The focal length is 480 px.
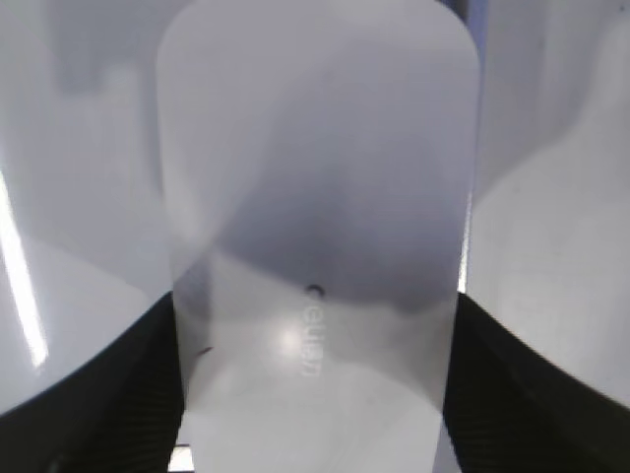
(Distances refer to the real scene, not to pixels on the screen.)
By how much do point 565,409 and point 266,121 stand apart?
0.220 feet

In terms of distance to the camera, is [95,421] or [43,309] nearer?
[95,421]

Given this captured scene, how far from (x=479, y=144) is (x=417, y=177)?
53 millimetres

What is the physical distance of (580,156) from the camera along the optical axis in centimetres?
13.8

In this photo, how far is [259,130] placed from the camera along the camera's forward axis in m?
0.090

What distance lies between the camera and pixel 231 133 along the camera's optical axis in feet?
0.295

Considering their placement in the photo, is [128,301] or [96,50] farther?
[128,301]

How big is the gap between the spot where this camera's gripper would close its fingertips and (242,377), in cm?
2.3

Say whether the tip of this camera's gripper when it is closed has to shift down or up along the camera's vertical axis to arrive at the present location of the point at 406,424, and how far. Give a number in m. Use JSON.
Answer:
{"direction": "down", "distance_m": 0.022}

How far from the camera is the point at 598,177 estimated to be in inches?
5.54

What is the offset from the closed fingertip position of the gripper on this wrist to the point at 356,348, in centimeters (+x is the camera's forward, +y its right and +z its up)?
(-1.8, 1.0, -0.2)

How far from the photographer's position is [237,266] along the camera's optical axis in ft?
0.319

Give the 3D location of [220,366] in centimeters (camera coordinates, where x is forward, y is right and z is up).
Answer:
(10.7, -2.1, -3.2)

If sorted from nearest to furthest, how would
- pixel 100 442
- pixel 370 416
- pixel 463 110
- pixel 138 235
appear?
pixel 100 442, pixel 463 110, pixel 370 416, pixel 138 235

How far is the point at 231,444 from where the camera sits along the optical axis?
0.114 meters

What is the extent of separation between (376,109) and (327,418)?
0.227 feet

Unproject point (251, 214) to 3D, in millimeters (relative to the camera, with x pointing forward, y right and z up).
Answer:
(94, -13, 1)

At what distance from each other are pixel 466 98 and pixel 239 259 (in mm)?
53

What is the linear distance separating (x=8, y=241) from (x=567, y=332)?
17.3 centimetres

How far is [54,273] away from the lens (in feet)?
0.457

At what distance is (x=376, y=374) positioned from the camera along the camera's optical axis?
0.347ft

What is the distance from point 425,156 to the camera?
91 millimetres

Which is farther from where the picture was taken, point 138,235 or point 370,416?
point 138,235

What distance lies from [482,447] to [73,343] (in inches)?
4.71

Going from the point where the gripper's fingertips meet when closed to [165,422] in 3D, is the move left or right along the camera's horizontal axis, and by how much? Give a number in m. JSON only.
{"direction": "left", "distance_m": 0.029}

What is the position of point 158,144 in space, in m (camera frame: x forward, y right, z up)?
(0.127, -0.041, 0.019)

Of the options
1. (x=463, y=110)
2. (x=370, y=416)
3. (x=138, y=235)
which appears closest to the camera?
(x=463, y=110)
